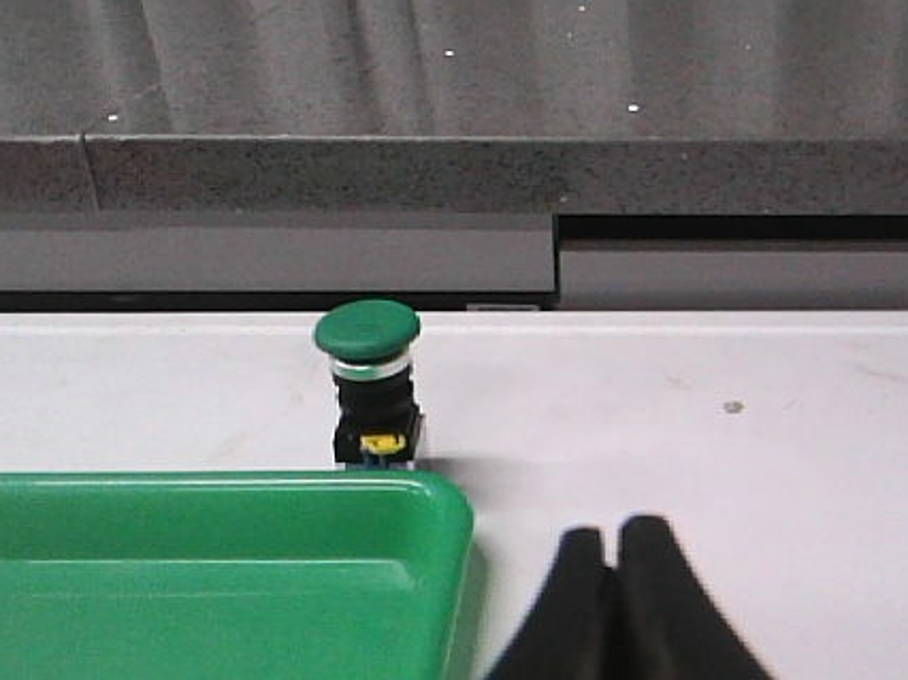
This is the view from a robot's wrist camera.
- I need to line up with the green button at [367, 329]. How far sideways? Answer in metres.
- left 0.09 m
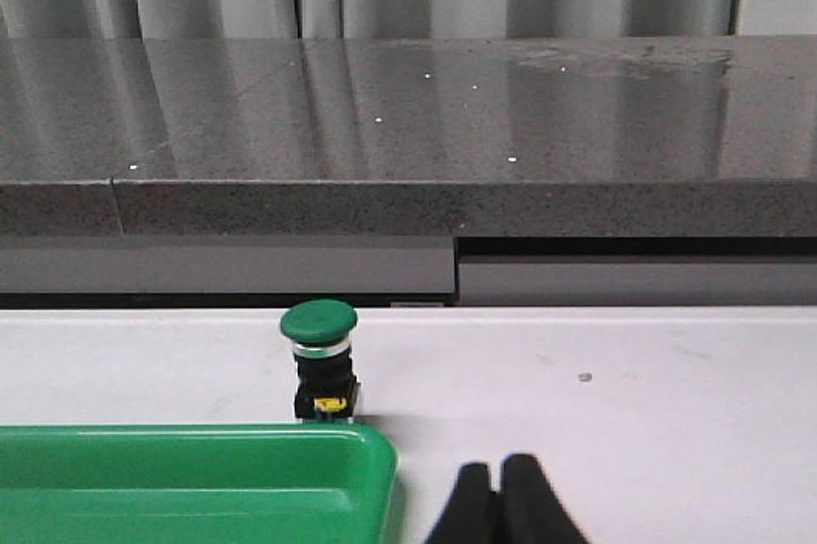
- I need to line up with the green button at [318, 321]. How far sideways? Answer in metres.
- left 0.09 m
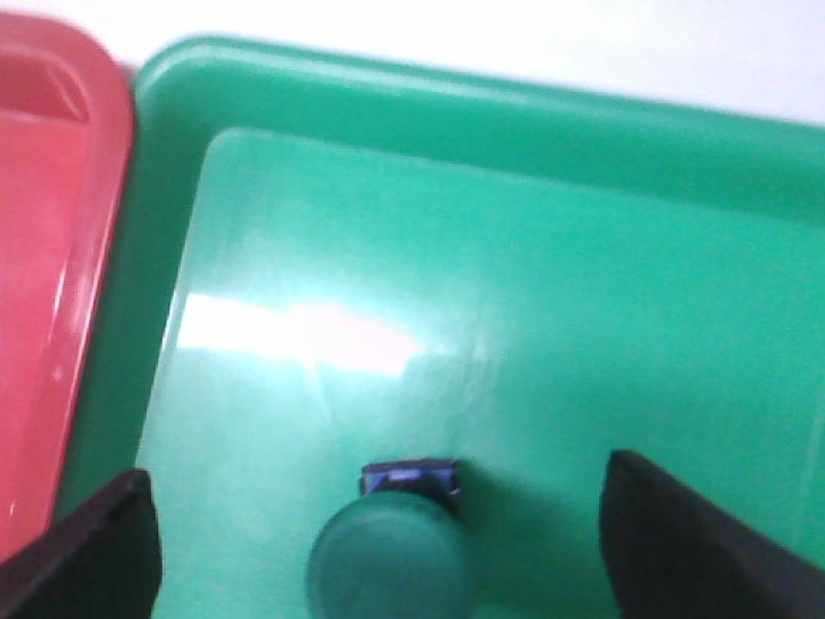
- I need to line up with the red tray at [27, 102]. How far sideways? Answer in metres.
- left 0.13 m
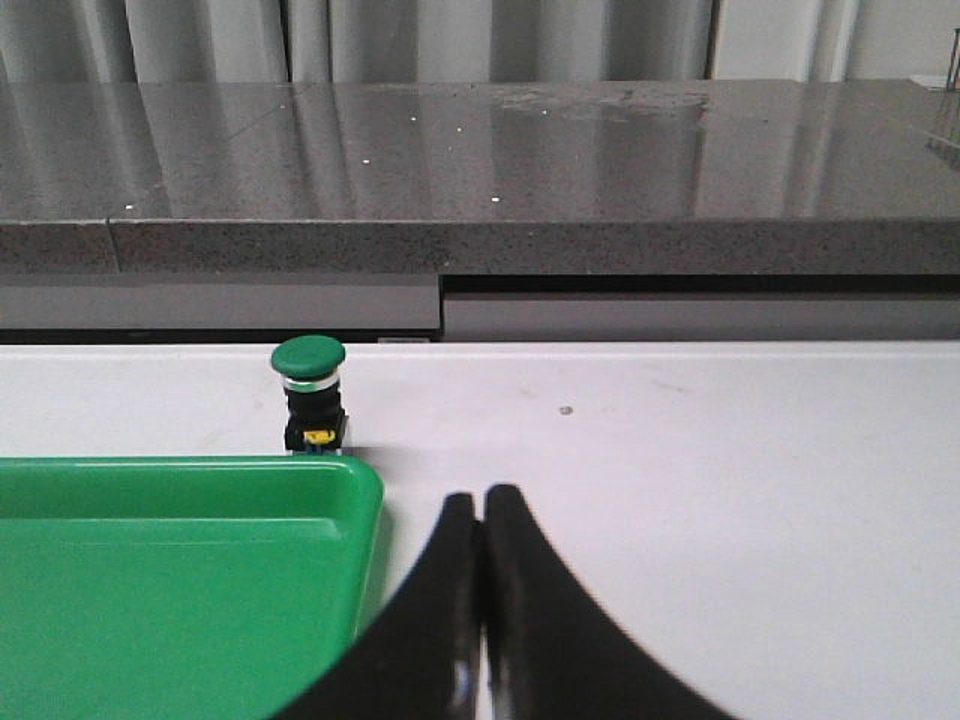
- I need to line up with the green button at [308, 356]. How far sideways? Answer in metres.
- left 0.09 m
